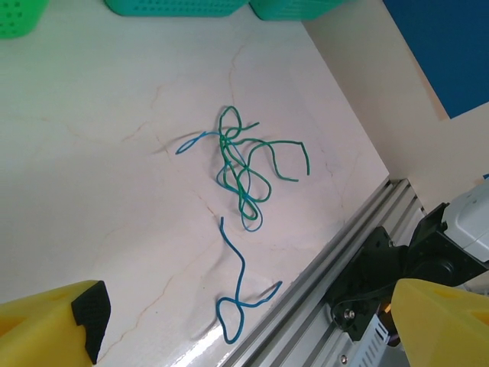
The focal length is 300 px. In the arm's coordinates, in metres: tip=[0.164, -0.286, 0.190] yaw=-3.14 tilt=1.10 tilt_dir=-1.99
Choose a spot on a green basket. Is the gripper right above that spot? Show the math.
Green basket: pixel (19, 14)
Where the gripper would land: (100, 324)
Gap right in the image ≈ -0.113 m
Gap up in the image ≈ 0.203 m
Image right, in the arm's axes = (cos(yaw), sin(yaw)) = (cos(-3.14), sin(-3.14)) = (-1.000, -0.002)
Image up, in the arm's axes = (-sin(yaw), cos(yaw)) = (0.002, -1.000)
Move = gap right × image right + gap up × image up = -0.113 × (-1.000, -0.002) + 0.203 × (0.002, -1.000) = (0.113, -0.203) m
New position = tip + move = (0.164, -0.286) + (0.113, -0.203) = (0.277, -0.489) m
Length of the move = √(0.113² + (-0.203)²) = 0.232 m
Lined up (within 0.02 m)? 0.232 ≥ 0.02, so no
